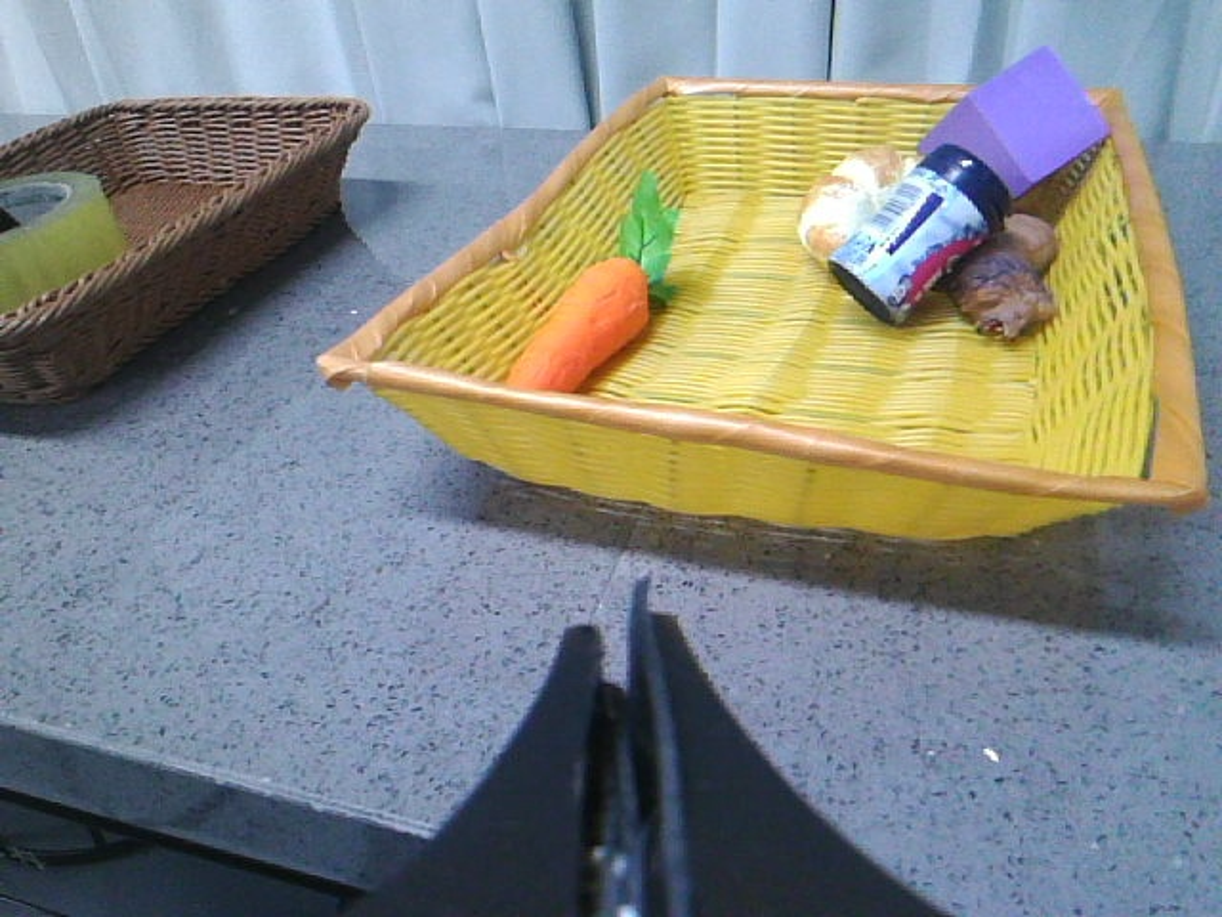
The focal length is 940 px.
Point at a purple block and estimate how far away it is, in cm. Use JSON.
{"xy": [1028, 123], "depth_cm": 49.1}
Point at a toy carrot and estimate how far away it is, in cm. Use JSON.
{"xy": [600, 314], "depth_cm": 44.2}
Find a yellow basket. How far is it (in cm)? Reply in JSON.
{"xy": [766, 402], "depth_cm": 42.5}
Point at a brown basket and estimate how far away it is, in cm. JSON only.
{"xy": [235, 211], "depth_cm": 52.9}
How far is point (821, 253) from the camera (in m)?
0.503
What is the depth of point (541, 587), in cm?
35.0
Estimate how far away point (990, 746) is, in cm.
28.2
